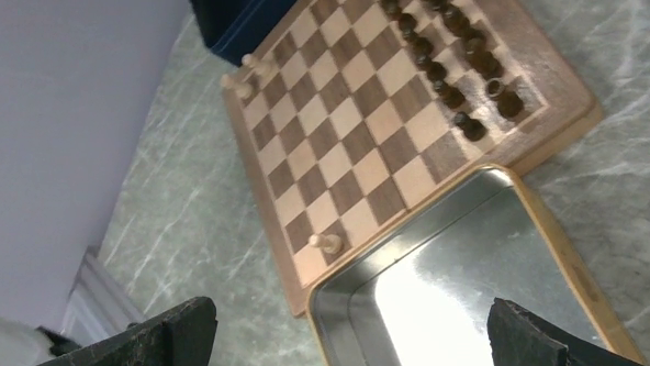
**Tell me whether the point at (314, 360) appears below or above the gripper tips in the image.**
below

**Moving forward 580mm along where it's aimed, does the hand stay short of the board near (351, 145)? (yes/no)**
no

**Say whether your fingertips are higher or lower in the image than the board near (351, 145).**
lower

